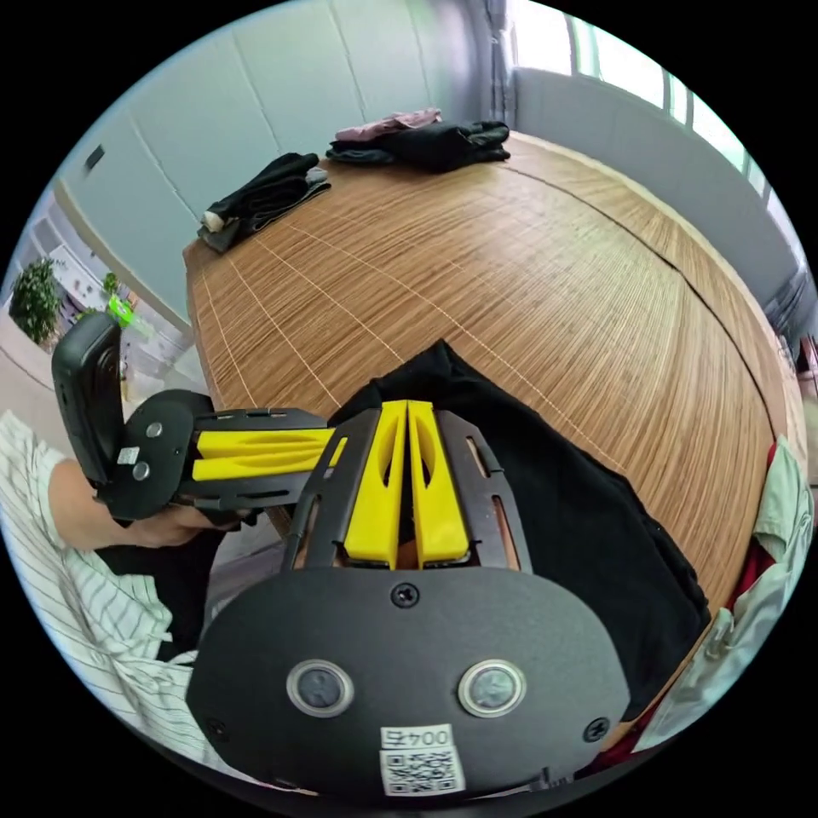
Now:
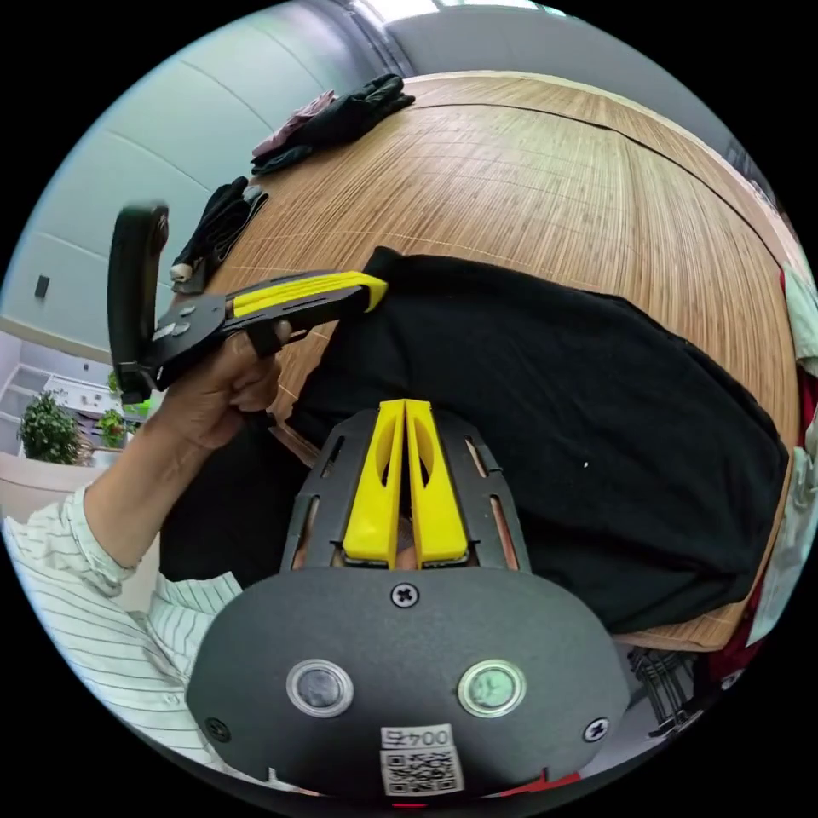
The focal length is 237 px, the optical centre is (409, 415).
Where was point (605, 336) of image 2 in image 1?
[597, 513]
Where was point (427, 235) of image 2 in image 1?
[475, 331]
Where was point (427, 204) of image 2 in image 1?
[487, 292]
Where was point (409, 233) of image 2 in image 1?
[458, 318]
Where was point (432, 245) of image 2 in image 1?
[476, 347]
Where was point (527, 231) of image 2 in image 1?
[571, 370]
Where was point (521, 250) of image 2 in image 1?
[559, 390]
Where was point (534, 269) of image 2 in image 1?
[562, 418]
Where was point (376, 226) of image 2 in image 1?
[427, 290]
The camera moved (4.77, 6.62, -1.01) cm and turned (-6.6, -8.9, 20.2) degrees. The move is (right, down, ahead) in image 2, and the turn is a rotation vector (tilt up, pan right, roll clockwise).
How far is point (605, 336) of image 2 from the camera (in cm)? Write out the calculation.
Match in image 1: (597, 513)
Lens distortion: too large to triangulate
Estimated depth ≈ 14.7 cm
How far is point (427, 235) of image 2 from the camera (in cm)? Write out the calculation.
Match in image 1: (475, 331)
Lens distortion: too large to triangulate
Estimated depth ≈ 23.6 cm
